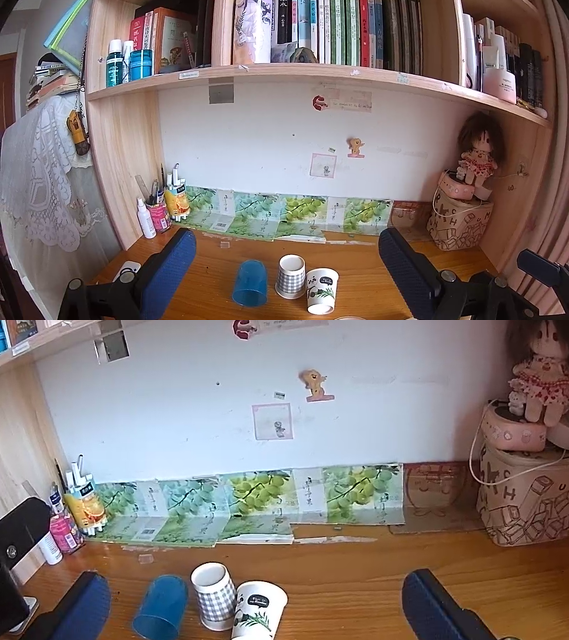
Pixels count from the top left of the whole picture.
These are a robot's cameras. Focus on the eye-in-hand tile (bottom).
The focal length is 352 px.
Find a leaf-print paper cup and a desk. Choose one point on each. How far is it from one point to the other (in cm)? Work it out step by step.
Leaf-print paper cup: pixel (257, 617), depth ≈ 42.0 cm
Desk: pixel (366, 610), depth ≈ 45.9 cm
Gap in the image plane ≈ 15.8 cm
Depth gap = 45.9 − 42.0 = 3.9 cm
Total distance = √(gap in the image plane² + depth gap²) = √(15.8² + 3.9²) = 16.3 cm
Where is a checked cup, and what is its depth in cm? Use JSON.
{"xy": [216, 596], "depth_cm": 45.7}
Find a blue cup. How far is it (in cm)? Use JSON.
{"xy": [160, 608], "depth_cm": 46.5}
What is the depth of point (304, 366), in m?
0.585
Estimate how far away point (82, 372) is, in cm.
68.9
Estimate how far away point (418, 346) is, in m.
0.519
